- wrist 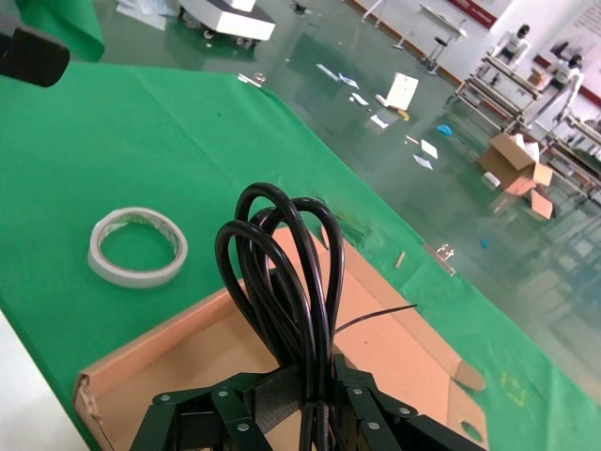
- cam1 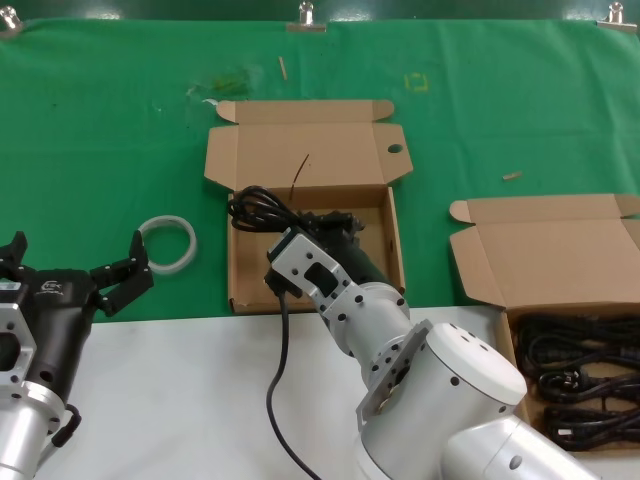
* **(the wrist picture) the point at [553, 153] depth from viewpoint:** 18 ft
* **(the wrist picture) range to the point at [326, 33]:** 15 ft
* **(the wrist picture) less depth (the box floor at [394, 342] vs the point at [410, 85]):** the box floor at [394, 342]
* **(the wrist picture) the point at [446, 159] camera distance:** 12 ft
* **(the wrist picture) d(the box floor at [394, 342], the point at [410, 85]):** 12 ft
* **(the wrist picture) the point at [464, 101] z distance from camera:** 19 ft
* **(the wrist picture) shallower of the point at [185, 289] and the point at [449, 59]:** the point at [185, 289]
